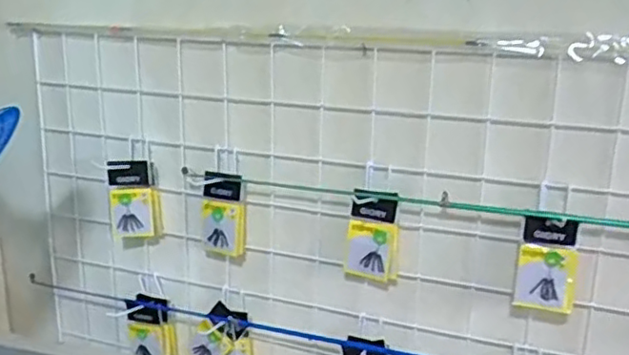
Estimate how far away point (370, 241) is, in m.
0.664
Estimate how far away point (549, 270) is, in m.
0.592
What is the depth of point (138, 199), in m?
0.755
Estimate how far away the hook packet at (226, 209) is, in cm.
73.2
